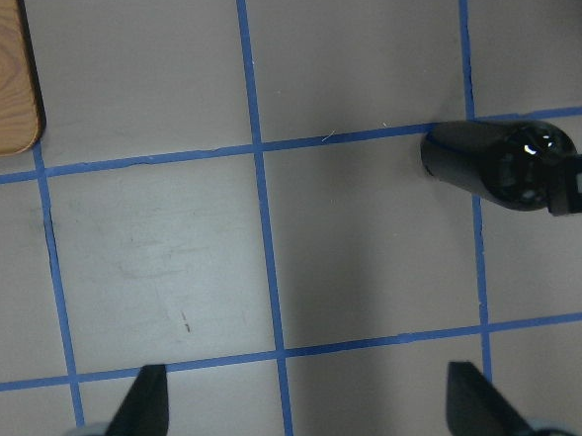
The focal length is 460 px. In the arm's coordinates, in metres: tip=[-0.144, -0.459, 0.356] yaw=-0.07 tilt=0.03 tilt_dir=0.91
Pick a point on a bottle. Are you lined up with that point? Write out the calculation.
Bottle: at (492, 164)
Going straight down, the gripper lands at: (274, 234)
Error right in the picture ≈ 0.168 m
Error up in the picture ≈ 0.075 m
Picture right, in the arm's axes = (cos(yaw), sin(yaw)) = (cos(-0.07), sin(-0.07)) = (0.998, -0.070)
Picture up, in the arm's axes = (-sin(yaw), cos(yaw)) = (0.070, 0.998)
Move = error right × picture right + error up × picture up = 0.168 × (0.998, -0.070) + 0.075 × (0.070, 0.998) = (0.173, 0.063) m
New position = tip + move = (-0.144, -0.459) + (0.173, 0.063) = (0.029, -0.396) m
Distance to move = √(0.173² + 0.063²) = 0.184 m
Lined up (within 0.02 m)? 0.184 ≥ 0.02, so no
